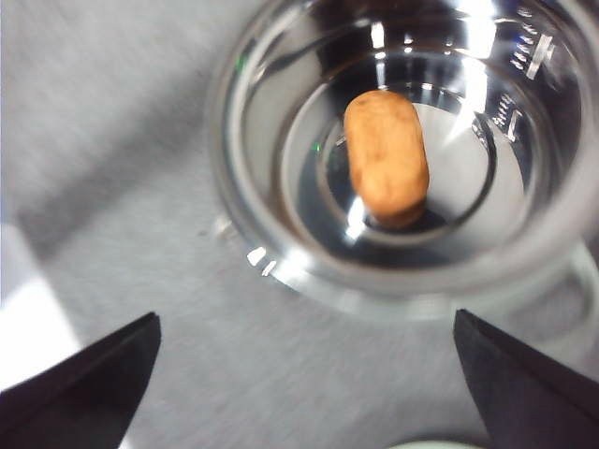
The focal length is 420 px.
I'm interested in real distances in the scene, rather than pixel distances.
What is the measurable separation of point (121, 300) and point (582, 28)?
0.40 metres

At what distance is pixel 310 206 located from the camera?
1.090 ft

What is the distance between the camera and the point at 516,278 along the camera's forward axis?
0.20 metres

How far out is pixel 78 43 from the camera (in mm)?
498

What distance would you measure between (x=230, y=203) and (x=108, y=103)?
0.30m

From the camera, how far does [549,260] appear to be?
0.20m

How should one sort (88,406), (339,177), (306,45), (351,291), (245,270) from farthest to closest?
1. (245,270)
2. (339,177)
3. (306,45)
4. (351,291)
5. (88,406)

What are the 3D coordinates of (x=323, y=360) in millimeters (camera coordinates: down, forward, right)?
(110, 338, 12)

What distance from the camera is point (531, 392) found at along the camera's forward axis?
80 millimetres

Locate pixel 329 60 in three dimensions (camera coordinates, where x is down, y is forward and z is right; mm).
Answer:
(-118, 308, 16)

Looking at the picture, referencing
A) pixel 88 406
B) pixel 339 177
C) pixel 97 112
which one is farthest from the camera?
pixel 97 112

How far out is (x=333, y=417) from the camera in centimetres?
32.4

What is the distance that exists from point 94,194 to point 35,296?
0.11 metres

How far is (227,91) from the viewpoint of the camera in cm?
27.0

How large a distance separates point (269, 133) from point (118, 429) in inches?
9.30

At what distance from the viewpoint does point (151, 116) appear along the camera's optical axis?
1.457 ft

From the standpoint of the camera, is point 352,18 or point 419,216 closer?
point 352,18

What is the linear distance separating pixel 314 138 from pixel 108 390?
10.99 inches

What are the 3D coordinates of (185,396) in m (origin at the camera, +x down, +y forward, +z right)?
(0.145, 0.355, -0.102)

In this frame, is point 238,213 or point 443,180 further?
point 443,180

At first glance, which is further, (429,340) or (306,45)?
(429,340)

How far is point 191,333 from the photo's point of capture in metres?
0.37

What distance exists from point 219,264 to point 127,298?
93mm
